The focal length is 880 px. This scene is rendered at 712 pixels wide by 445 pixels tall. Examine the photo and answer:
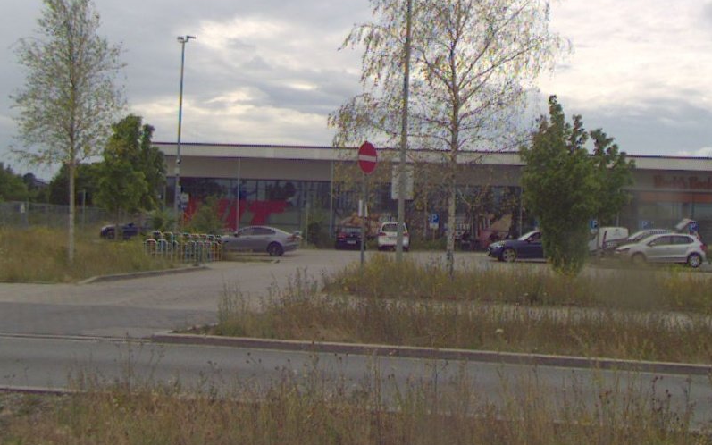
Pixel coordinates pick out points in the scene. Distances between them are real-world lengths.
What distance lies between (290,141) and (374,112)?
42776 mm

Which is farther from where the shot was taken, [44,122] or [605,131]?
[605,131]

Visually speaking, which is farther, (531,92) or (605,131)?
(605,131)

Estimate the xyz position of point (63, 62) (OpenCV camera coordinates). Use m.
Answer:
(-6.61, -3.47, 19.65)

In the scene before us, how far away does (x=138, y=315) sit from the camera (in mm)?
11618

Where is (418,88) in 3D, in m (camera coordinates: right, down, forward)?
(1.27, -2.66, 18.28)

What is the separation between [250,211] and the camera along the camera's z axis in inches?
2530

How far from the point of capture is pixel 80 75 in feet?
66.8

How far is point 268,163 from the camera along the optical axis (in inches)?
2525

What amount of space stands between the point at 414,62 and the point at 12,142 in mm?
9626

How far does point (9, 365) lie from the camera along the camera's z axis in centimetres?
789

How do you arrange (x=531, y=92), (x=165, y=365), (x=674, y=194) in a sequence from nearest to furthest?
1. (x=165, y=365)
2. (x=531, y=92)
3. (x=674, y=194)

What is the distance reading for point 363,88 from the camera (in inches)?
718

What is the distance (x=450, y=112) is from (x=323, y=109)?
269 cm

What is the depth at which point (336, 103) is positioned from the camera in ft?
59.2

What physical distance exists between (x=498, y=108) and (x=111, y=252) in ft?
38.5

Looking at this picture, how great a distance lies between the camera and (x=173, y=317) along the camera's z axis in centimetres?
1135

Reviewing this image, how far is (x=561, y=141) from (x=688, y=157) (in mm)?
39319

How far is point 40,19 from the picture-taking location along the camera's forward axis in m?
20.3

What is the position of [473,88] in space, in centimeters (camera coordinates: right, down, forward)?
(229, -250, 1721)

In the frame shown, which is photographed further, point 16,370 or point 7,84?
point 7,84

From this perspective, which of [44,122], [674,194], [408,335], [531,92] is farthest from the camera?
[674,194]

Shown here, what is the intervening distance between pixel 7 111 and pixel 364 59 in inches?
319
